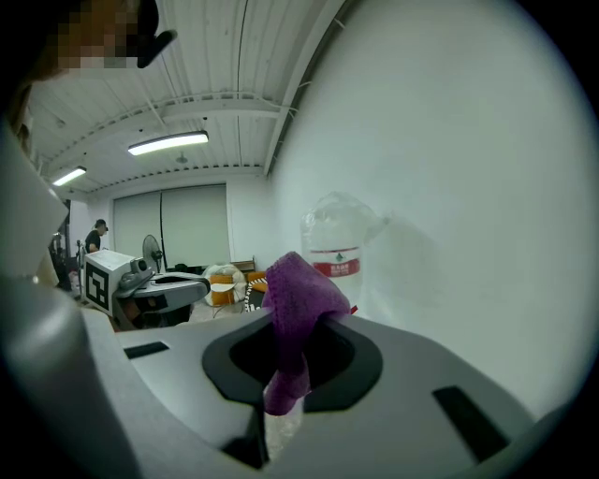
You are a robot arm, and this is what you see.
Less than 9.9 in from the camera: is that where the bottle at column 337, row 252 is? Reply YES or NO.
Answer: NO
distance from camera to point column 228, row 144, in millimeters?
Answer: approximately 2237 mm
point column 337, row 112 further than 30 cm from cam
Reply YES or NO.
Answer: YES
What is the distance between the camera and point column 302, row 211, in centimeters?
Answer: approximately 156 cm
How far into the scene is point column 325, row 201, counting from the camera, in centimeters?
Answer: approximately 53 cm
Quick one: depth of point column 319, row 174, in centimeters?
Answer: approximately 113 cm
